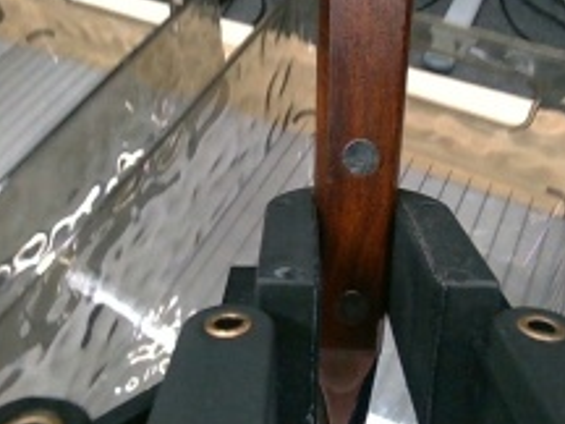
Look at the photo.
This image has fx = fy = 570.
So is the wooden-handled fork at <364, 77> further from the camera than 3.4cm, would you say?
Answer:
yes
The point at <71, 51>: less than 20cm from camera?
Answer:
no
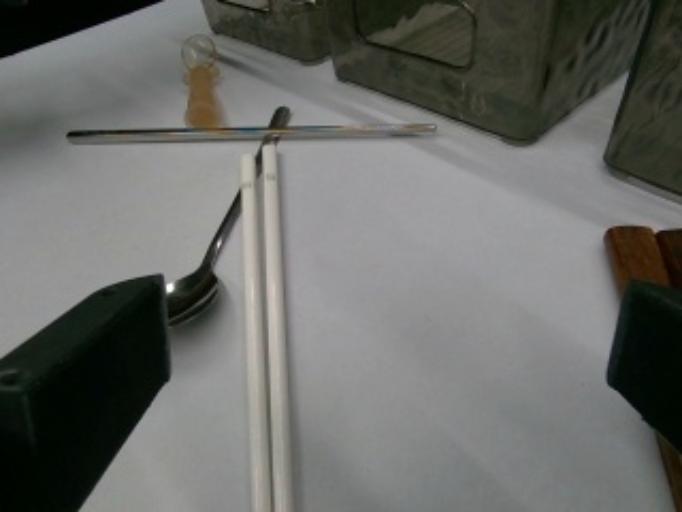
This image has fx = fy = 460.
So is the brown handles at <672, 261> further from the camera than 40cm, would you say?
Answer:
no
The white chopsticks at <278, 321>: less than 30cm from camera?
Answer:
yes
